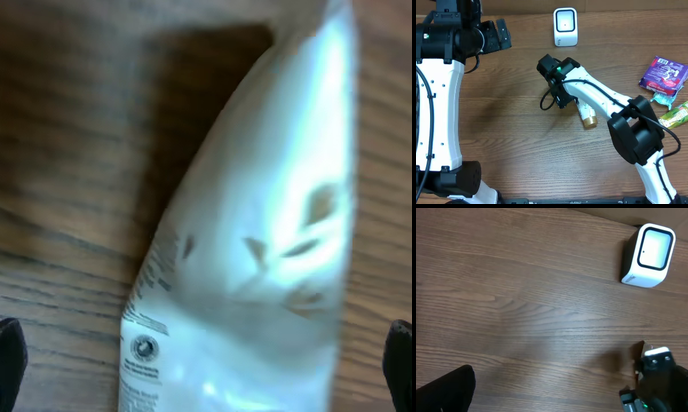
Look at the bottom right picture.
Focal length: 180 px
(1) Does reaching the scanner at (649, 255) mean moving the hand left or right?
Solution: right
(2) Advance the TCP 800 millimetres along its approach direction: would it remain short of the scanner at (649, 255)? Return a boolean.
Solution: False
